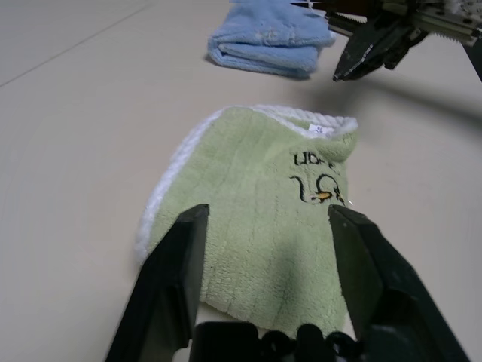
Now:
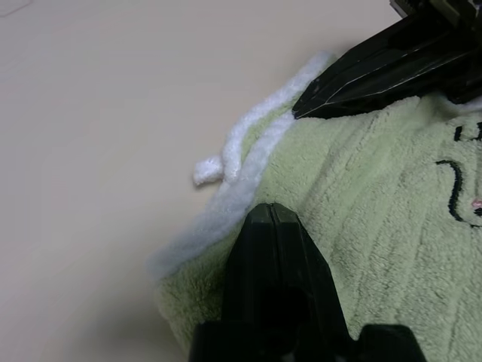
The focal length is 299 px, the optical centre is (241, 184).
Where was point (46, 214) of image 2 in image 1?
[46, 259]
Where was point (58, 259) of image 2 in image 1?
[66, 286]
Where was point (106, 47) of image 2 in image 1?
[61, 133]
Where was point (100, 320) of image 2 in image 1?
[111, 315]
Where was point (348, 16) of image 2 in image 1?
[236, 97]
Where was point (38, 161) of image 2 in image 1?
[27, 224]
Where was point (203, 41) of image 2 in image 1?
[139, 121]
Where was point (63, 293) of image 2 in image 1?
[77, 306]
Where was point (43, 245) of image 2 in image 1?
[51, 280]
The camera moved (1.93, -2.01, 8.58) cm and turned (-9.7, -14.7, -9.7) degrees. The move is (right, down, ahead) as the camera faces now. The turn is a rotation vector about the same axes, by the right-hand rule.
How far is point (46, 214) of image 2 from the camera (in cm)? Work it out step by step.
In image 1: (46, 259)
Lens distortion: small
With the camera's turn undone = (46, 259) rotated by (9.7, 14.7, 9.7) degrees = (139, 178)
Parallax in x = 139 - 46 = 93 px
Pixels from centre = 139 - 241 = -102 px
Depth = (focal length × move right - pixels from centre × move ahead) / parallax = (299 × 1.93 - (-102) × 8.58) / 93 = (577.07 - (-875.16)) / 93 = 1452.23 / 93 = 15.6 cm
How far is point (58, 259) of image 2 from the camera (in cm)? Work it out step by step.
In image 1: (66, 286)
Lens distortion: small
With the camera's turn undone = (66, 286) rotated by (9.7, 14.7, 9.7) degrees = (153, 204)
Parallax in x = 153 - 58 = 95 px
Pixels from centre = 153 - 241 = -88 px
Depth = (focal length × move right - pixels from centre × move ahead) / parallax = (299 × 1.93 - (-88) × 8.58) / 95 = (577.07 - (-755.04)) / 95 = 1332.11 / 95 = 14.0 cm
